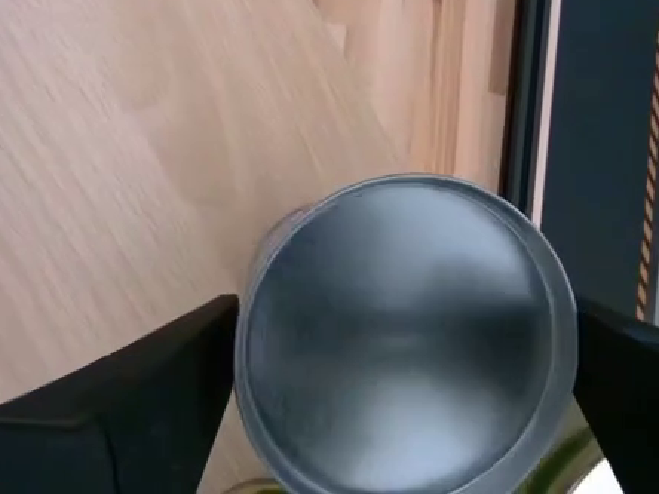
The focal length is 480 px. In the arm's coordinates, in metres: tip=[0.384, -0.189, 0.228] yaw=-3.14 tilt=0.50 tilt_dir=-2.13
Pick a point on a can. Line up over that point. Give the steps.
Can: at (407, 330)
Going straight down, the gripper lands at: (405, 311)
Offset right in the picture ≈ 0.000 m
Offset up in the picture ≈ -0.005 m
Picture right, in the arm's axes = (cos(yaw), sin(yaw)) = (cos(-3.14), sin(-3.14)) = (-1.000, -0.002)
Picture up, in the arm's axes = (-sin(yaw), cos(yaw)) = (0.002, -1.000)
Move = offset right · picture right + offset up · picture up = 0.000 · (-1.000, -0.002) + (-0.005) · (0.002, -1.000) = (0.000, 0.005) m
Target = tip + move = (0.384, -0.189) + (0.000, 0.005) = (0.384, -0.184) m
Distance to move = √(0.000² + 0.005²) = 0.005 m
Lined up to begin with (within 0.02 m)? 0.005 < 0.02, so yes
